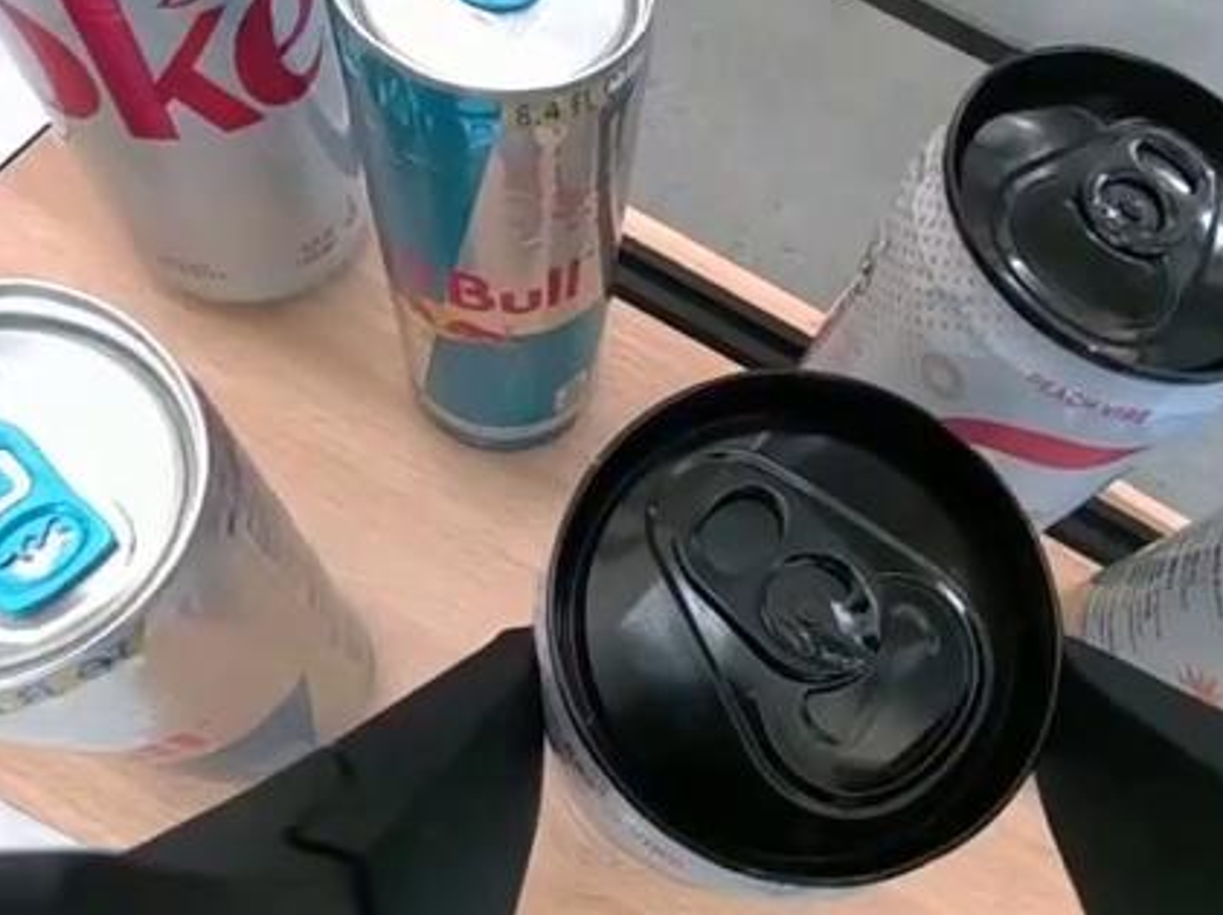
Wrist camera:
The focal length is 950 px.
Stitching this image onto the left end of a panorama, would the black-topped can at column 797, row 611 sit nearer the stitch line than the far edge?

yes

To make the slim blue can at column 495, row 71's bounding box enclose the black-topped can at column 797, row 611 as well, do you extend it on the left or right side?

right

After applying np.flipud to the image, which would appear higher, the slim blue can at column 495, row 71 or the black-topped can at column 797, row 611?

the black-topped can

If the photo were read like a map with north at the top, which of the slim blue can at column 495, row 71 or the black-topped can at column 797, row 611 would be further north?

the slim blue can

